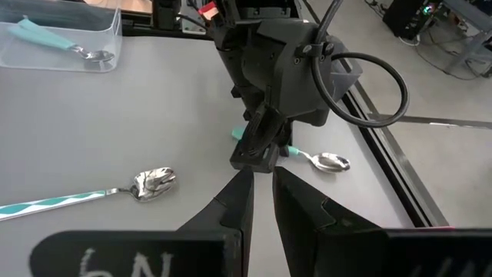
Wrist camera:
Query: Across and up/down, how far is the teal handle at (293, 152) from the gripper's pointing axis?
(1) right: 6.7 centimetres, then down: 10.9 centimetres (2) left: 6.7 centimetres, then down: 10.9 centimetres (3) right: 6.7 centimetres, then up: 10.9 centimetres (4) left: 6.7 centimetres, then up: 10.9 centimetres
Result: 1
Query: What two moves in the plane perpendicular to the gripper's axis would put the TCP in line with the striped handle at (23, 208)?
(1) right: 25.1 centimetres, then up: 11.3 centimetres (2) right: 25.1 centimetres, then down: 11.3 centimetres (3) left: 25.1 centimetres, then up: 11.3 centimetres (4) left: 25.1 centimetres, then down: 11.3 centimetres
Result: 4
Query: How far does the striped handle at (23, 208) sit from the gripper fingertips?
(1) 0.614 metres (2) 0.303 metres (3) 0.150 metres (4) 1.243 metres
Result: 2
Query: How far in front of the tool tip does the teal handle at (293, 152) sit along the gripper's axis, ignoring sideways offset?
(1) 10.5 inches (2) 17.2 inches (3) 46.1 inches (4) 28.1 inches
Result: 1
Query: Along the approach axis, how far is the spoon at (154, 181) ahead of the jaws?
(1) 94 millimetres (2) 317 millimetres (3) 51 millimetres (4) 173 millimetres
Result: 4
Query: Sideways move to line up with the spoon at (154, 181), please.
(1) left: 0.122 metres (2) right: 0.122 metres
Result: 1
